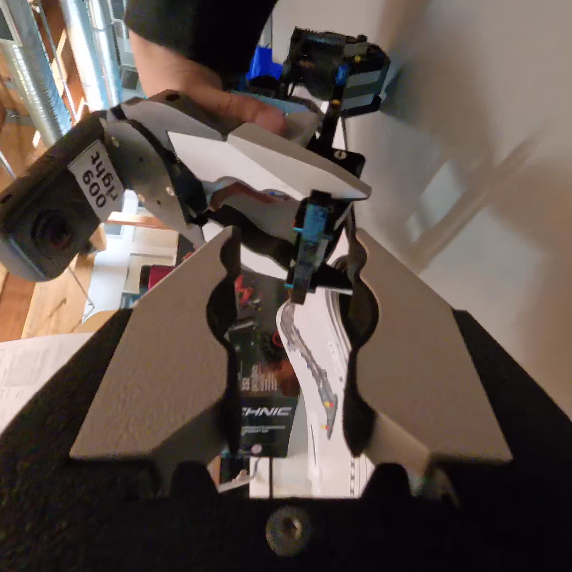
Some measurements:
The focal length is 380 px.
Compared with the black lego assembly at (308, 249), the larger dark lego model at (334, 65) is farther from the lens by 4.9 cm.
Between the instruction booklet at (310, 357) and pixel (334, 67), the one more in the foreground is pixel (334, 67).
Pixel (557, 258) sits 12.1 cm from the camera.
